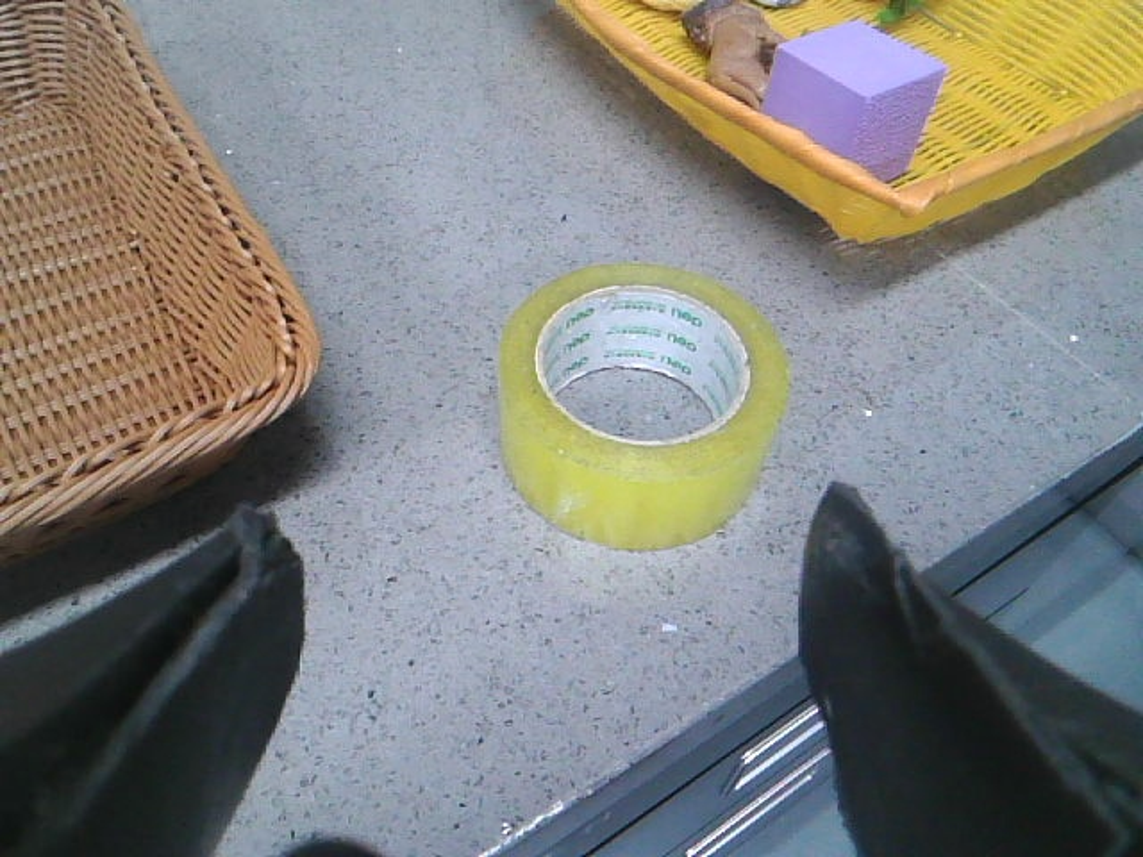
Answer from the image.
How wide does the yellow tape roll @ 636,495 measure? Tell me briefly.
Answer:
Around 4 in across.
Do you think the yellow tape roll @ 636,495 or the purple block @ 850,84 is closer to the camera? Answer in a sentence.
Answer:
The yellow tape roll is closest.
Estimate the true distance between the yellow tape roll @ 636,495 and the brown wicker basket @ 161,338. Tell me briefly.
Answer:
8 in
